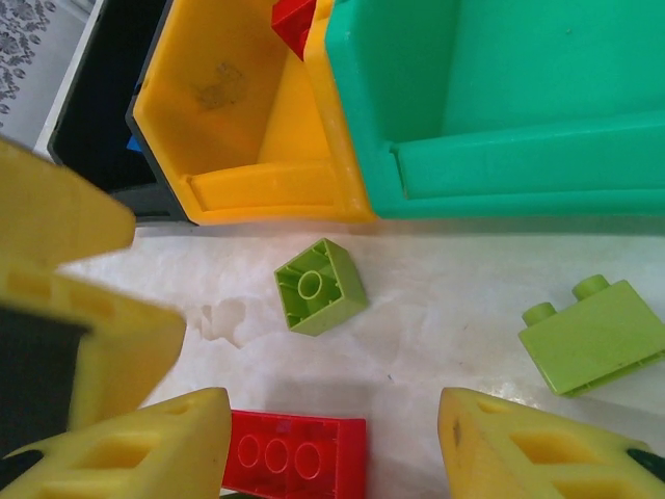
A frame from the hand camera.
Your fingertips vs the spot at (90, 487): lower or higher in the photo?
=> higher
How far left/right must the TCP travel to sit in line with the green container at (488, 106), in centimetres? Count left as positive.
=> -6.8
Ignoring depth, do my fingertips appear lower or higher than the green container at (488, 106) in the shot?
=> lower
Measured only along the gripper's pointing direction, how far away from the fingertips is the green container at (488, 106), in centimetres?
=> 11.9
